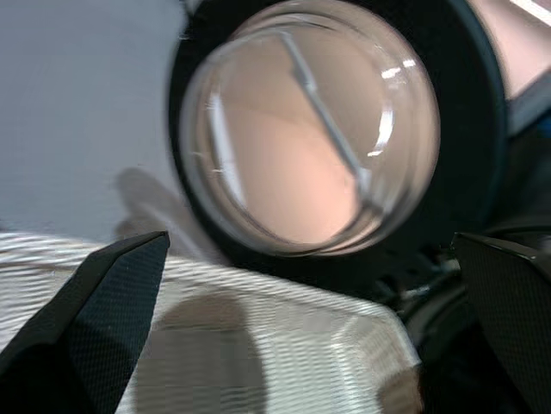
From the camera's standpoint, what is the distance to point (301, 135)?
1.185ft

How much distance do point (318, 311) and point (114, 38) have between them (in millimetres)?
1094

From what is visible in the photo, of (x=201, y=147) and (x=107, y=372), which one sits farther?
(x=201, y=147)

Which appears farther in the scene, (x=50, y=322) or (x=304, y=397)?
(x=304, y=397)

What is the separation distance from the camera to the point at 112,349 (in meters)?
0.076

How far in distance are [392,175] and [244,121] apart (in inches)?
6.89

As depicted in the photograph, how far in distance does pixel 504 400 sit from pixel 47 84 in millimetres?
1023

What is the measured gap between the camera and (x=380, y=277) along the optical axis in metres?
0.401

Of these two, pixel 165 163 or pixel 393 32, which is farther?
pixel 165 163

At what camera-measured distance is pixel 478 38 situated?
27.4 centimetres

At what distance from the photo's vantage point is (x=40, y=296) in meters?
0.188

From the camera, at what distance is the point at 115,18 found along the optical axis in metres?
1.105

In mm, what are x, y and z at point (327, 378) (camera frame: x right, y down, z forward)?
(55, 175, 350)

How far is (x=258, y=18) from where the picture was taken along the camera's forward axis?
0.355 metres

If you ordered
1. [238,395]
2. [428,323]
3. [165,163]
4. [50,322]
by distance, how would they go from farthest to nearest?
1. [165,163]
2. [428,323]
3. [238,395]
4. [50,322]

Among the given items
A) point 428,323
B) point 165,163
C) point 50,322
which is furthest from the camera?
point 165,163

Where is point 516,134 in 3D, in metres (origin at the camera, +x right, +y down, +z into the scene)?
(0.247, -0.077, 0.342)

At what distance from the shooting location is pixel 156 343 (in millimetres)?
246

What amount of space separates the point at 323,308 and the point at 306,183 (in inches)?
5.29

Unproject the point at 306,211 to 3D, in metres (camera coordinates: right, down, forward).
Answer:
(0.035, 0.002, 0.380)

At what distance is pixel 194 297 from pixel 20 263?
10.6cm

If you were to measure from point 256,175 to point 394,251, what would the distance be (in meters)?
0.183

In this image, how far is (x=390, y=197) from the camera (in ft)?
1.131
